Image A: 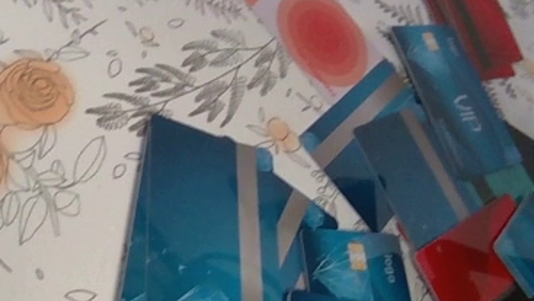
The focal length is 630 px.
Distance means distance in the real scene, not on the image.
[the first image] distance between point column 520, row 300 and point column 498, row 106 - 11.2 cm
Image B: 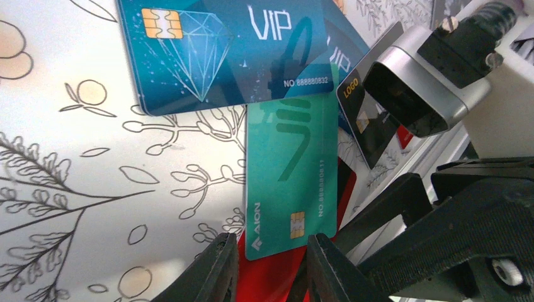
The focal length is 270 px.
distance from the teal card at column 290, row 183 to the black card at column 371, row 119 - 7.0 cm
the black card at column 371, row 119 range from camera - 15.5 cm
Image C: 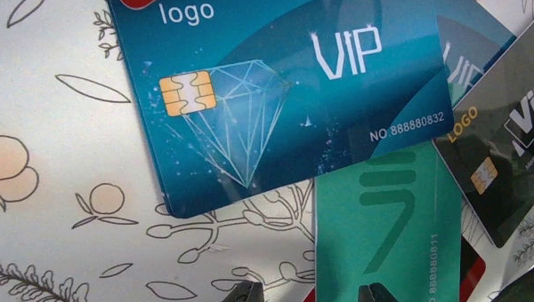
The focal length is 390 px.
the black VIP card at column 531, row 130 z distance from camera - 13.0 cm
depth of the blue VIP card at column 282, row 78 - 9.6 cm
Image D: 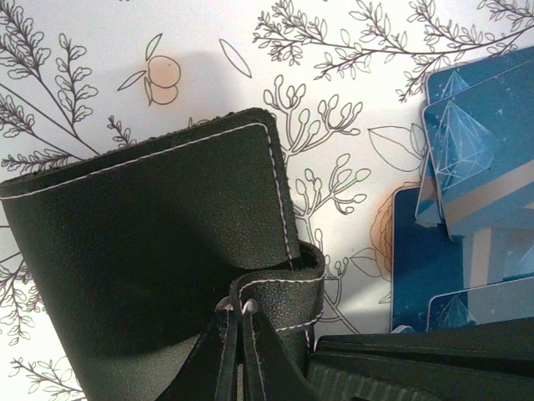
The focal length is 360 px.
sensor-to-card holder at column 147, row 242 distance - 9.4 cm
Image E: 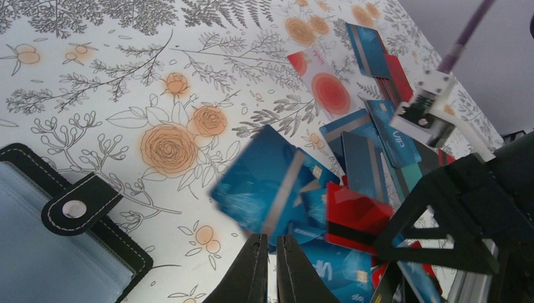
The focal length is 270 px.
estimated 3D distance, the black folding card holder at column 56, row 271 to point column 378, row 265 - 23.4 cm
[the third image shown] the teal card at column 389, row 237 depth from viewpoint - 11.0 cm
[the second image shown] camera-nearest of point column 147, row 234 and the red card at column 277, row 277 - Point column 147, row 234
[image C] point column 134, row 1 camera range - 8.5 cm
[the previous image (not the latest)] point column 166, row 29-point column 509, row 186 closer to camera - Point column 166, row 29
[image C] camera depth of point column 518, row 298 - 12.7 cm
